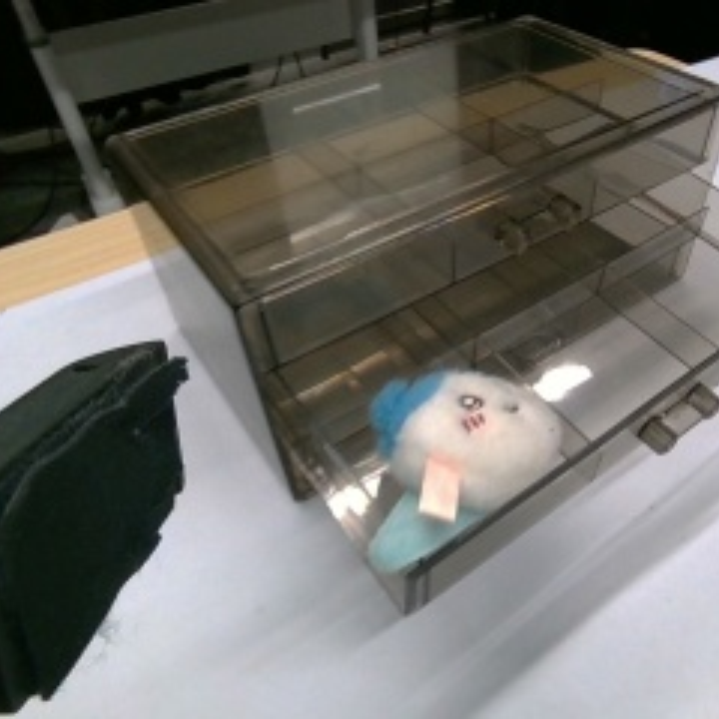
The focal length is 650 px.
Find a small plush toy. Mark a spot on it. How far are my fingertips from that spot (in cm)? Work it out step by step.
Where the fingertips would meet: at (508, 397), depth ≈ 11.2 cm
Small plush toy: at (465, 426), depth ≈ 18.8 cm
Forward = object depth - fingertip depth = 18.8 - 11.2 = 7.6 cm
Right of the fingertips ≈ -0.5 cm
Down from the fingertips ≈ 1.3 cm
Total distance = √(forward² + right² + down²) = √(7.6² + (-0.5)² + 1.3²) = 7.7 cm
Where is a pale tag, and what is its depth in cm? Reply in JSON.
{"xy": [441, 477], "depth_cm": 17.8}
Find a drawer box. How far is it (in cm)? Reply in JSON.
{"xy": [447, 208], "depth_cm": 22.0}
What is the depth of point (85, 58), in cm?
131.5
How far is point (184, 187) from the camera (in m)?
0.246
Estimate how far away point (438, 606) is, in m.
0.228
